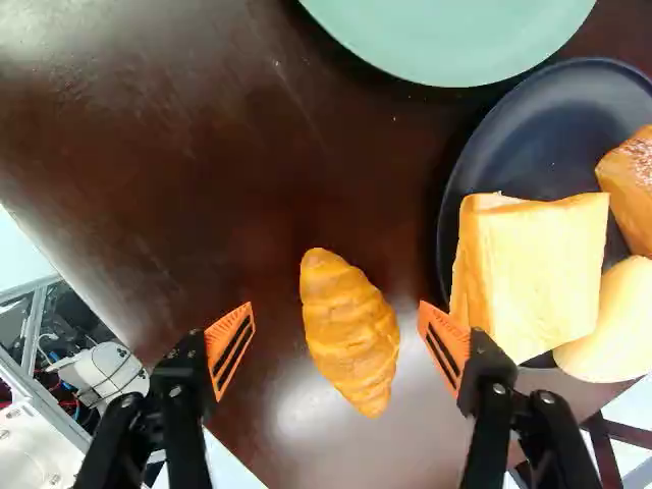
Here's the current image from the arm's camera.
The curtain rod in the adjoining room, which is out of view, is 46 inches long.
Can you tell how far the dark plate at pixel (488, 152) is from the camera? Measure in centimeters. -> roughly 17.7 centimeters
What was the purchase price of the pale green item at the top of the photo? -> The photo cannot show that.
Are the camera and the croissant at pixel (349, 332) separated by more than 26 centimeters? -> nope
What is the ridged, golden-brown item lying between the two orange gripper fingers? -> It is a croissant.
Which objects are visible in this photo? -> A croissant, other bread pieces, a dark plate, a pale green plate, a brown table and gripper fingers.
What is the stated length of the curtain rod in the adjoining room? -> The curtain rod is stated to be 46 inches long.
Estimate the real-world distance between the dark plate at pixel (488, 152) and pixel (293, 150). Measure in centimeters. -> roughly 14.2 centimeters
